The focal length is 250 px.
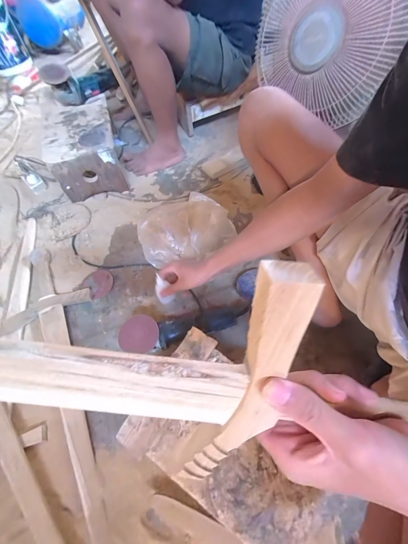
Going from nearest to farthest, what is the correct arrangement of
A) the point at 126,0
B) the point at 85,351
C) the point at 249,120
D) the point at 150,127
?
the point at 85,351
the point at 249,120
the point at 126,0
the point at 150,127

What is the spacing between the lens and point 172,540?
19.23 inches

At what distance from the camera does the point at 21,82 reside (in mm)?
1380

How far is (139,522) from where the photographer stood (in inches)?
19.78

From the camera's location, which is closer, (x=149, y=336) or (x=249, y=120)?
(x=249, y=120)

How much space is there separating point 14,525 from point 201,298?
626 millimetres

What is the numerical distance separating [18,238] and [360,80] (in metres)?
1.071

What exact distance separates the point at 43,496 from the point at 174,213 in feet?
2.467

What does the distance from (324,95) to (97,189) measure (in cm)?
76.9

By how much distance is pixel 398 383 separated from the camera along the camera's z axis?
0.354 metres

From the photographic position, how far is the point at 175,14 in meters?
0.661

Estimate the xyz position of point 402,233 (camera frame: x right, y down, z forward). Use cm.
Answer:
(31.6, -6.1, 39.6)

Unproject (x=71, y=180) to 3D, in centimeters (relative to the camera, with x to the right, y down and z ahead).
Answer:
(-45.8, -31.5, 85.7)

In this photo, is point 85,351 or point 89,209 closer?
point 85,351

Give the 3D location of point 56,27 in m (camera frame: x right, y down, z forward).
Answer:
(-1.029, -1.706, 1.732)

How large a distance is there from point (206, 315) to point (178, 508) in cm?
39.9

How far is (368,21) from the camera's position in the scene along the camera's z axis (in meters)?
0.477

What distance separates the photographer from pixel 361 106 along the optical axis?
23.63 inches

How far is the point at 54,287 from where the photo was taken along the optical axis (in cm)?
76.3

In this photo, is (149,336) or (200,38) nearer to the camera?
(149,336)

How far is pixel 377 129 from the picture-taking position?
26.5cm

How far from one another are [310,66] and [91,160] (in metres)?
0.658

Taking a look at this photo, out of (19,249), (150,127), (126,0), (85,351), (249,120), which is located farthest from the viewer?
(150,127)
